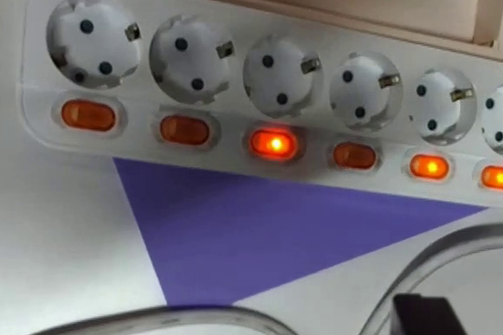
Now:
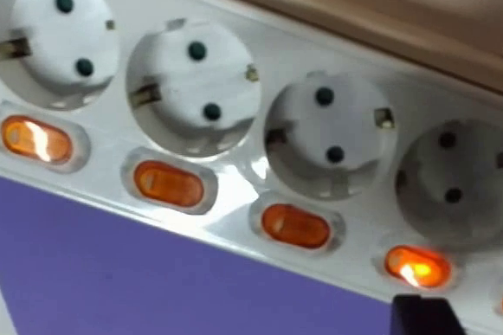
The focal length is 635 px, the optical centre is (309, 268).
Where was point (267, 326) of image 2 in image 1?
[326, 258]
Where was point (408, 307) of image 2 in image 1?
on the gripper
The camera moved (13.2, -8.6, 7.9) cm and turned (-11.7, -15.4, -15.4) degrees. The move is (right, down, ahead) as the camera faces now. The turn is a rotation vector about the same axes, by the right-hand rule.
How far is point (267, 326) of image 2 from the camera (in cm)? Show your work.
Same point in image 1: (326, 258)
Lens distortion: small
With the camera's turn undone = (326, 258) rotated by (11.7, 15.4, 15.4) degrees = (524, 153)
Shift in x = 524 - 267 = 257 px
Pixels from centre = 524 - 309 = 215 px
Depth = (focal length · move right - pixels from centre · move ahead) / shift = (635 · 13.2 - 215 · 7.9) / 257 = (8382 - 1698.5) / 257 = 6683.5 / 257 = 26.0 cm
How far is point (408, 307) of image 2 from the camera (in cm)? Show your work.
Same point in image 1: it moves with the camera, so can't triangulate
Estimated depth ≈ 16.0 cm
